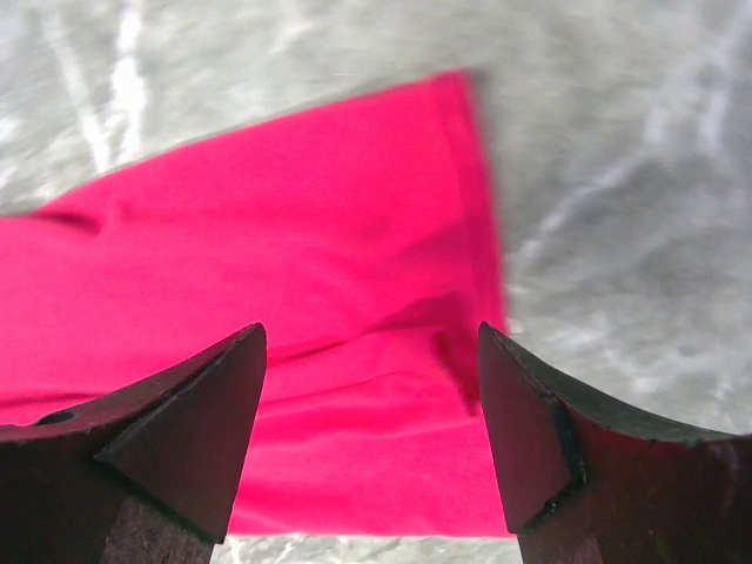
left or right of the jaws: the cloth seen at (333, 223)
a. right b. left
b. left
How far forward, along the gripper's axis, is the cloth from the tips of the jaws?
a. 1.3 inches b. 2.0 inches
b. 2.0 inches
